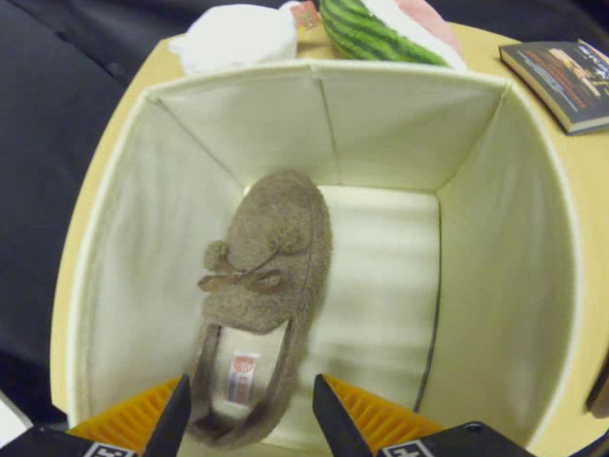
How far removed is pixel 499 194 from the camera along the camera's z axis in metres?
0.140

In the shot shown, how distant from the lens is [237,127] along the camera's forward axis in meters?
0.177

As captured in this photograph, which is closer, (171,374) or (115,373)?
(115,373)

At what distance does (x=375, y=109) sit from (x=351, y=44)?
0.186m

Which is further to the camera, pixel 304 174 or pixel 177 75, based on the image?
pixel 177 75

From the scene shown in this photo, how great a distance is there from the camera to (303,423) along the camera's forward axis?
19.8 centimetres

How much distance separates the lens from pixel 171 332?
0.160 meters

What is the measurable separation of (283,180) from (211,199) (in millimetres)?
56

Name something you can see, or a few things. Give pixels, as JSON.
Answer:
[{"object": "watermelon-slice cushion", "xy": [389, 17]}, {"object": "dark book", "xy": [572, 85]}, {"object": "open storage box", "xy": [517, 283]}]

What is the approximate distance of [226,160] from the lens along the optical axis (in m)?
0.225

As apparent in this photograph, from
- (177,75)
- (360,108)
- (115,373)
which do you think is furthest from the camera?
(177,75)

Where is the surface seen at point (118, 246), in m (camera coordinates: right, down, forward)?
(-0.090, 0.009, 0.125)

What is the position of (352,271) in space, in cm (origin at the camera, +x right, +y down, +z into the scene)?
(4.0, 4.0, 24.0)

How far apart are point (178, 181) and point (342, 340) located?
0.182 meters

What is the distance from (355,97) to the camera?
139mm

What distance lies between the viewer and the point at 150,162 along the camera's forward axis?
0.148 meters

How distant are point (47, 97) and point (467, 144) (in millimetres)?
880

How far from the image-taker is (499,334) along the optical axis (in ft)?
0.398
